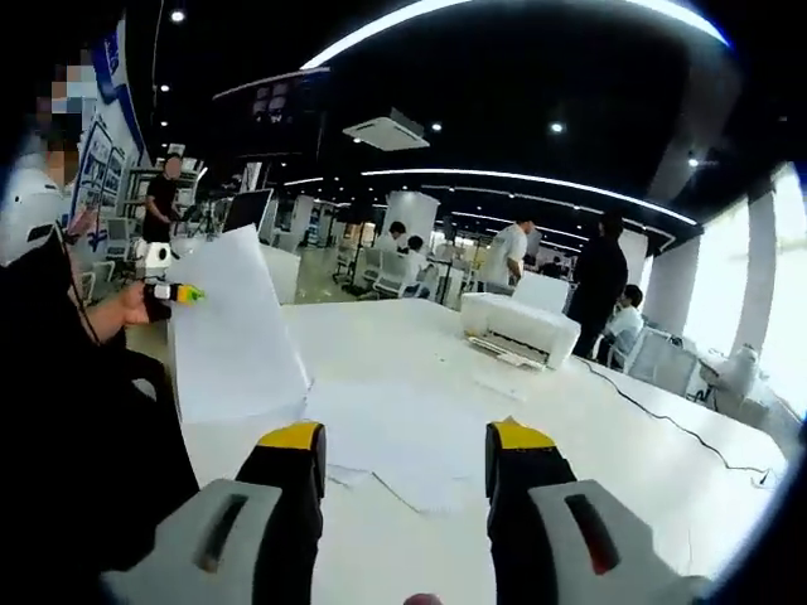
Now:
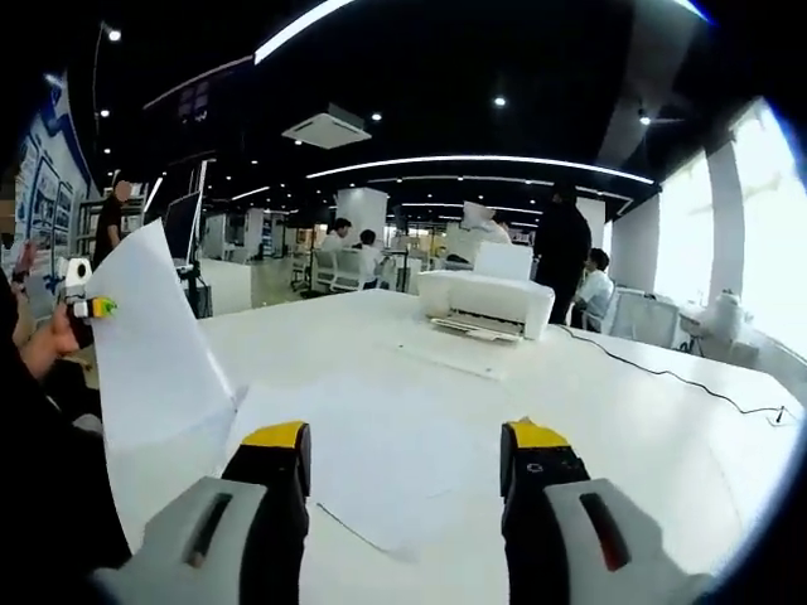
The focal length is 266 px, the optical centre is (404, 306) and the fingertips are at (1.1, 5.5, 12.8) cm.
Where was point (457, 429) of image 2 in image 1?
[479, 434]
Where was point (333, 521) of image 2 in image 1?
[382, 486]
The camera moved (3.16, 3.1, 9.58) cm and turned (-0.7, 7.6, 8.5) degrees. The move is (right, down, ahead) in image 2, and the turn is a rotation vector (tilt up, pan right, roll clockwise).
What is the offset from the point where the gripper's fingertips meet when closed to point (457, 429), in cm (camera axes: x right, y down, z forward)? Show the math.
In image 1: (479, 434)
Lens distortion: too large to triangulate
Depth by eye ≈ 31.4 cm
Right of the camera ≈ 6.8 cm
Down from the camera ≈ 15.9 cm
From the fingertips = (right, down, depth) − fingertips = (6.8, 15.9, 31.4) − (1.1, 5.5, 12.8) = (5.7, 10.4, 18.6) cm
Would the fingertips close on that exact spot? no
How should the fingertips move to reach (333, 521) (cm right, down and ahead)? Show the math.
In image 1: (382, 486)
Lens distortion: too large to triangulate
Depth by eye ≈ 16.2 cm
Right of the camera ≈ -5.9 cm
Down from the camera ≈ 17.9 cm
From the fingertips = (right, down, depth) − fingertips = (-5.9, 17.9, 16.2) − (1.1, 5.5, 12.8) = (-7.0, 12.4, 3.4) cm
Would the fingertips close on that exact spot? no
